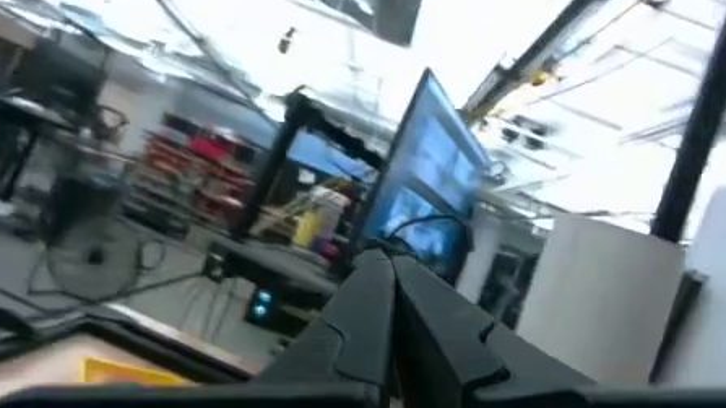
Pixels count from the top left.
Operator: From where the camera stands, is pixel (47,130) or pixel (509,33) closer?
Robot: Pixel (47,130), I think.
Operator: How much distance separates the camera from pixel (236,171)?
Robot: Close to 4.19 m.
Operator: Which is nearest the camera out of pixel (174,20) and pixel (601,377)?
Robot: Pixel (601,377), by the look of it.
Operator: Ranking pixel (601,10) and pixel (403,166) by distance from the camera, which comes out farther?
Robot: That's pixel (601,10).
